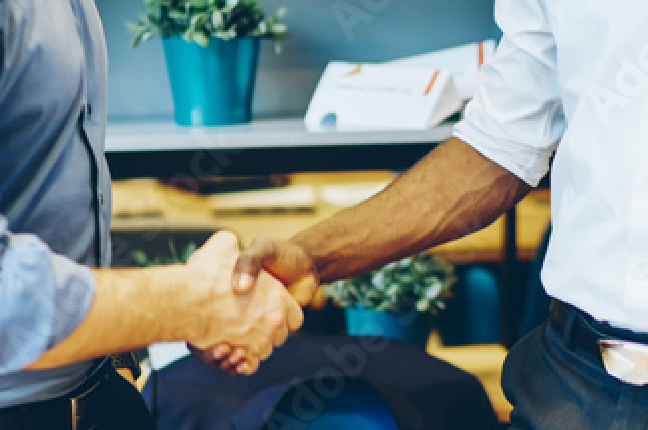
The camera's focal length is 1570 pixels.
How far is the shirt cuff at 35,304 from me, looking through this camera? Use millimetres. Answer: 1651mm
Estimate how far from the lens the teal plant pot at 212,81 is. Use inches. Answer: 103.0in
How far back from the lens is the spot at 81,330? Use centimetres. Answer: 169.5cm
